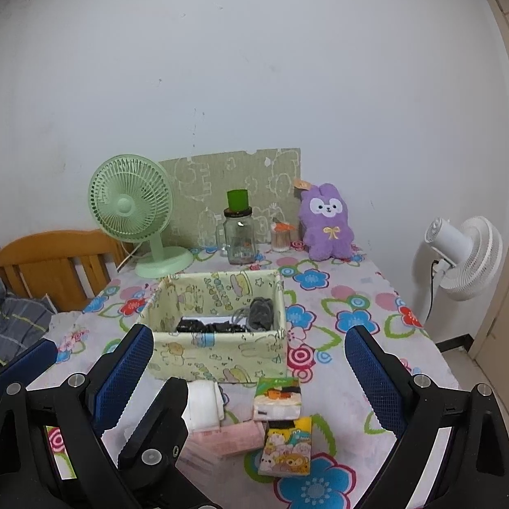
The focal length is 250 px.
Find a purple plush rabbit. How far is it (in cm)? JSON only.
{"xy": [328, 223], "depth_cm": 61.4}
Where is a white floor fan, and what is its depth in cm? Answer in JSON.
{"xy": [463, 252], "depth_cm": 55.4}
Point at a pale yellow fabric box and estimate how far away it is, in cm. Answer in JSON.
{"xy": [222, 354], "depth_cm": 28.6}
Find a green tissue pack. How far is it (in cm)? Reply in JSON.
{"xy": [277, 399], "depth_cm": 23.8}
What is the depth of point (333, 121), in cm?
61.3
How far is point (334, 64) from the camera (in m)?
0.533
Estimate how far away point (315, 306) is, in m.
0.456
